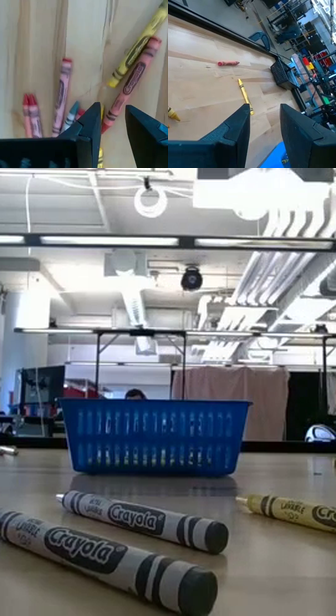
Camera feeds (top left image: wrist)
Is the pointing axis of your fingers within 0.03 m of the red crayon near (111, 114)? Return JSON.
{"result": true}
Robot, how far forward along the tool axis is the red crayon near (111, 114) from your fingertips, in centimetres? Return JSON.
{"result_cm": 2.1}
